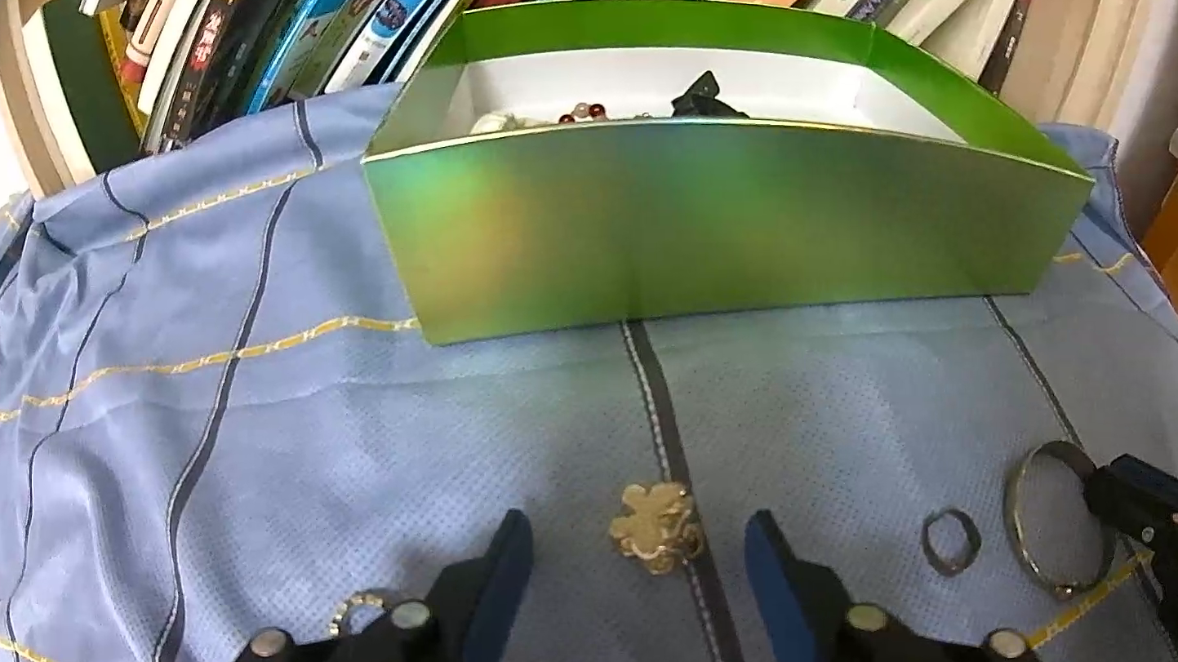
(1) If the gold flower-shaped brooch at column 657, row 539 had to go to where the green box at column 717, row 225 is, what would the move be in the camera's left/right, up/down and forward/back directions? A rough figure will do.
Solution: 2cm right, 9cm up, 2cm forward
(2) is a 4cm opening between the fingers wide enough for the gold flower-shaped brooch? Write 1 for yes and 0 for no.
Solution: 1
